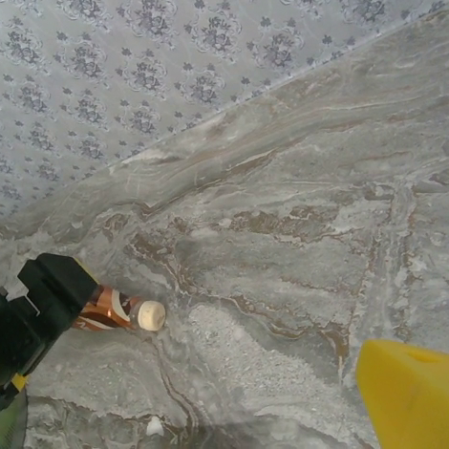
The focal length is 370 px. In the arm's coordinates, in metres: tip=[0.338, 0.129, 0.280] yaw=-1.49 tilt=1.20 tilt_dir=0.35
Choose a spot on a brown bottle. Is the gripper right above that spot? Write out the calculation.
Brown bottle: at (111, 310)
Going straight down, the gripper lands: below the image
Gap right in the image ≈ -0.233 m
Gap up in the image ≈ 0.159 m
Image right, in the arm's axes = (cos(yaw), sin(yaw)) = (cos(-1.49), sin(-1.49)) = (0.081, -0.997)
Image up, in the arm's axes = (-sin(yaw), cos(yaw)) = (0.997, 0.081)
Move = gap right × image right + gap up × image up = -0.233 × (0.081, -0.997) + 0.159 × (0.997, 0.081) = (0.140, 0.245) m
Target = tip + move = (0.338, 0.129) + (0.140, 0.245) = (0.478, 0.374) m
Distance to move = √(0.140² + 0.245²) = 0.282 m
Lined up (within 0.02 m)? 0.282 ≥ 0.02, so no
